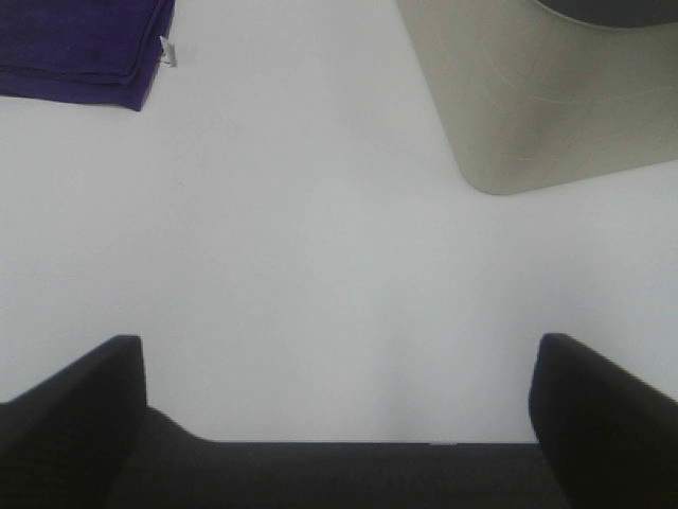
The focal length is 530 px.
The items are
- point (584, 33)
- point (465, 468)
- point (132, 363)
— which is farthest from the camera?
point (465, 468)

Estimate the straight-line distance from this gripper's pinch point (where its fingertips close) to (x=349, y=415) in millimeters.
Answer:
253

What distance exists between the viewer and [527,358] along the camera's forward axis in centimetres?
37.0

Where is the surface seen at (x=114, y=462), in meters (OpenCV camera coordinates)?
(-0.044, 0.044, 0.104)

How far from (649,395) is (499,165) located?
28.9cm

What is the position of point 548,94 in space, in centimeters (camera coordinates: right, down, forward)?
(11.0, -7.4, 28.0)

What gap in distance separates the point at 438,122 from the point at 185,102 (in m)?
0.21

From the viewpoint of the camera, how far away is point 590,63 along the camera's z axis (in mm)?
254

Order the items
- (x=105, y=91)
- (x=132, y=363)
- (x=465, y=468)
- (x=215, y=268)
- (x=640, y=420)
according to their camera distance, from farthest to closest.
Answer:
(x=105, y=91) → (x=215, y=268) → (x=465, y=468) → (x=132, y=363) → (x=640, y=420)

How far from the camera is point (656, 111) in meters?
0.32

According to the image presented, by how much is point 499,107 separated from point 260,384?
0.775 feet

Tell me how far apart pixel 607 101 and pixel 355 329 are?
0.696 ft

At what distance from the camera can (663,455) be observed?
7.9cm

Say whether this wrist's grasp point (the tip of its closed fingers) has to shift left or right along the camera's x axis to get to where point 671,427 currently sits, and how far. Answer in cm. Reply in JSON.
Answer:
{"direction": "right", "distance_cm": 5.0}

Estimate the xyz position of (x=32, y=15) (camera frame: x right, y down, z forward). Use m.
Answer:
(-0.271, -0.195, 0.473)

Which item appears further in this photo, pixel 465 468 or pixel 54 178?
pixel 54 178

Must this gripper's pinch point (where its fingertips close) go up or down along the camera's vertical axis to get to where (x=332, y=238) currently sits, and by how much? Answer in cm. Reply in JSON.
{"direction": "up", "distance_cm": 3.0}

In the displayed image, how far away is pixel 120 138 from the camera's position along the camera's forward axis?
43.4cm

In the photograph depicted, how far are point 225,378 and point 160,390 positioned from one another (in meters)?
0.04

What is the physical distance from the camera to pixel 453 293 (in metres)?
0.39

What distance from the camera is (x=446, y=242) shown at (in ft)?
1.31

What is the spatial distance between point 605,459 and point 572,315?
31.1 centimetres

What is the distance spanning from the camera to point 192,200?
41.3 cm

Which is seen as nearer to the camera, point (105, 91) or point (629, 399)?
point (629, 399)

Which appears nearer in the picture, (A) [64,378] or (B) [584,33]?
(A) [64,378]

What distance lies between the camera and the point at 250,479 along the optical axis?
0.33 metres

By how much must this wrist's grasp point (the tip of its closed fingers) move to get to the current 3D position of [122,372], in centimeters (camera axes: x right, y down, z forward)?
(-4.3, -0.4, -1.5)
